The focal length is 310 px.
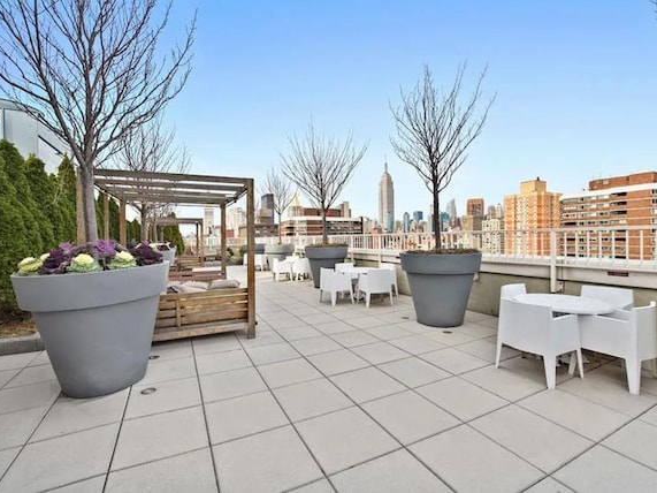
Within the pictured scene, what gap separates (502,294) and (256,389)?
8.21ft

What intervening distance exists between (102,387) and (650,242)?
521cm

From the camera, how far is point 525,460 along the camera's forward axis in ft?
5.20

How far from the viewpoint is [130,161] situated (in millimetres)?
6946

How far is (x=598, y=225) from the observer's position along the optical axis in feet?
12.1

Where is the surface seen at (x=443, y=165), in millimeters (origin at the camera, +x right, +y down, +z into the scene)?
(1598, -1124, 4347)

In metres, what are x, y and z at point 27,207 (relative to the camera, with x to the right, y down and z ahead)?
(-4.00, -0.51, 4.11)

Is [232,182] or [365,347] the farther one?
[232,182]

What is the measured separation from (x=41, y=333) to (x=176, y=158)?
7073mm

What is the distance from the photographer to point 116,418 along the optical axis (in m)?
2.01

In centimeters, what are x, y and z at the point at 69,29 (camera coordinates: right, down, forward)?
(-215, -180, 257)

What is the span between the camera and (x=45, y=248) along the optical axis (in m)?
4.26

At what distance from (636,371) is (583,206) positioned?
3.45m

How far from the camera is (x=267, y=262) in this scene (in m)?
11.7

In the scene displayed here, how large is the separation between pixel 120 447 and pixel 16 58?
118 inches

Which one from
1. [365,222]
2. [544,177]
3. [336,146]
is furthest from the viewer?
[365,222]

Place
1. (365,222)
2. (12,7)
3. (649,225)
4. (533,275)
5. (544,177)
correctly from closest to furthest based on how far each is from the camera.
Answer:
(12,7)
(649,225)
(533,275)
(544,177)
(365,222)

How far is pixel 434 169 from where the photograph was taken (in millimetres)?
4361

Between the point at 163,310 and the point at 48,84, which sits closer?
the point at 48,84

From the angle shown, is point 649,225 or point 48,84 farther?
point 649,225

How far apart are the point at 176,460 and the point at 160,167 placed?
7900mm

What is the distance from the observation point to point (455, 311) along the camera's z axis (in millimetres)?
3989

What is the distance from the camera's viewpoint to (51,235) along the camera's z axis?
4.31 m
